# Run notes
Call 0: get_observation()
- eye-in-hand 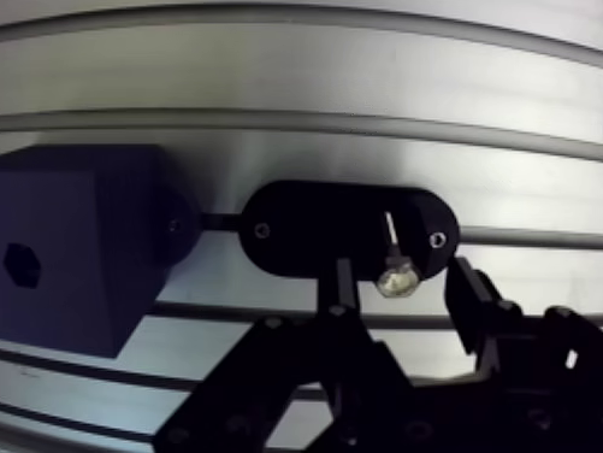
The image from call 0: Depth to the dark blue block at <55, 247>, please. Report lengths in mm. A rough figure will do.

I'd say 153 mm.

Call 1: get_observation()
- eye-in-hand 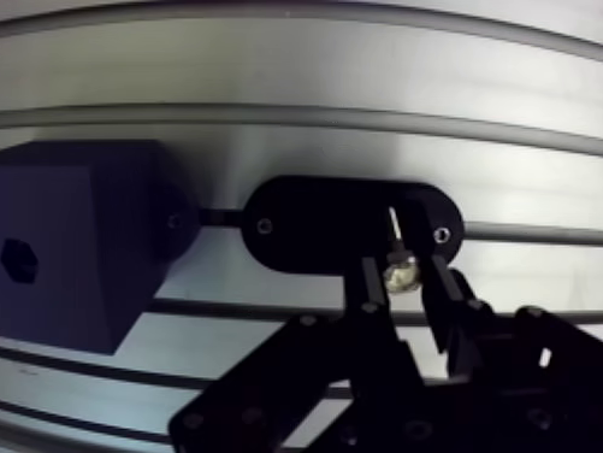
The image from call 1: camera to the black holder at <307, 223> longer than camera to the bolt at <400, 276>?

Yep

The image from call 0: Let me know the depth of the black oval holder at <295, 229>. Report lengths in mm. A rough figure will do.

It's roughly 211 mm from the lens.

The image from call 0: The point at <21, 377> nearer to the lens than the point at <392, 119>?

Nope

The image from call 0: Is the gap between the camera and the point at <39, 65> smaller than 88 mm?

Nope

